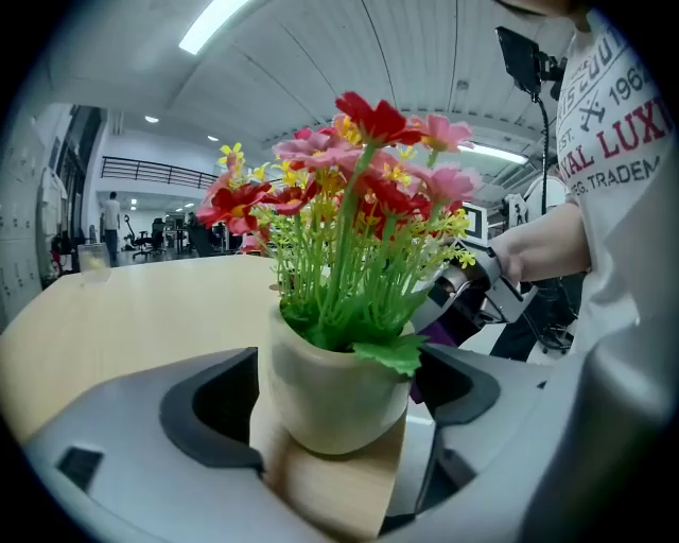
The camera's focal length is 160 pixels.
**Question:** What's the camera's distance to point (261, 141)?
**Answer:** 262.1 cm or so.

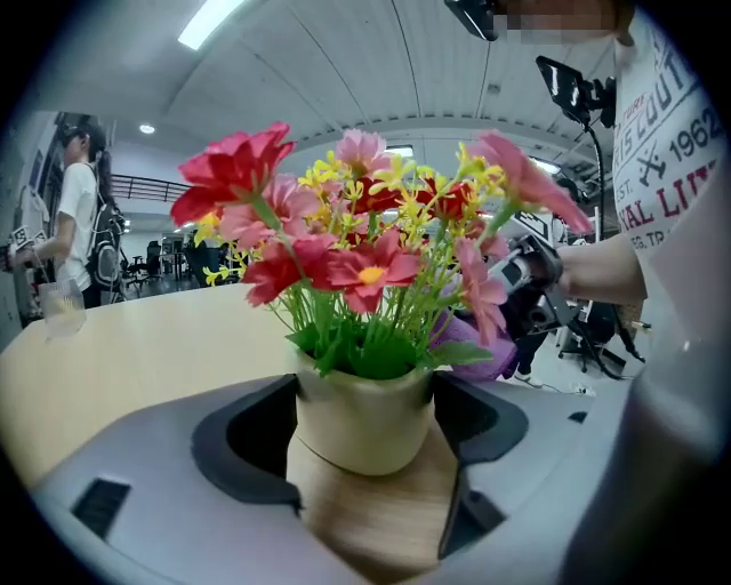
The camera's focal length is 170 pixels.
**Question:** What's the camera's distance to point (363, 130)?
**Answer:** 201.7 cm or so.

